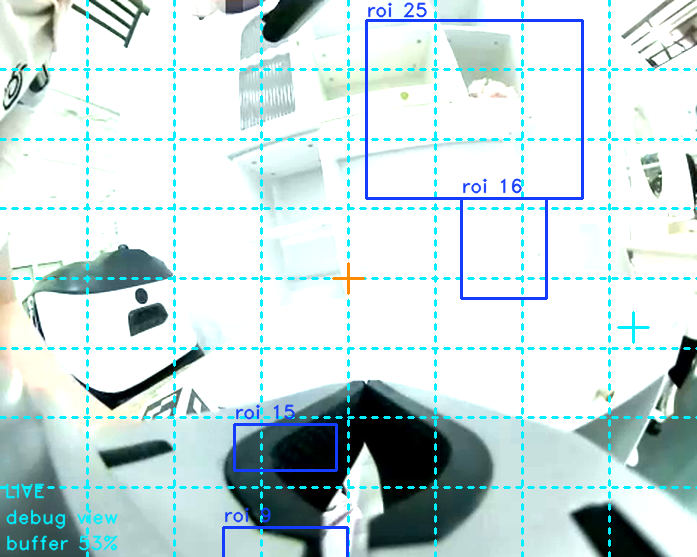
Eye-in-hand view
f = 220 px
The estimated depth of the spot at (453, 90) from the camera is 46.3 cm.
